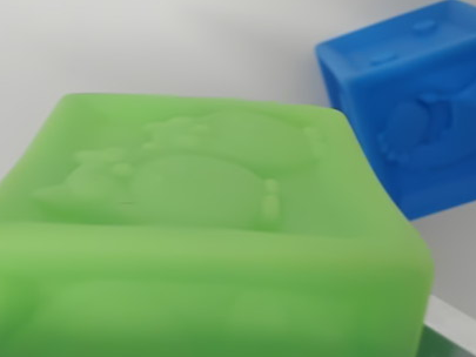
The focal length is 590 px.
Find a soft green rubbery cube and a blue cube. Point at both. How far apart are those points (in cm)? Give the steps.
Soft green rubbery cube: pixel (225, 280), depth ≈ 7.1 cm
Blue cube: pixel (430, 83), depth ≈ 17.6 cm
Gap across the image ≈ 6.9 cm
Depth gap = 17.6 - 7.1 = 10.5 cm
Straight-line distance = √(gap across the image² + depth gap²) = √(6.9² + 10.5²) = 12.6 cm
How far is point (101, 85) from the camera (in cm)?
22.3
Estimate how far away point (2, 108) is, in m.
0.225
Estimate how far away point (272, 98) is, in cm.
22.4
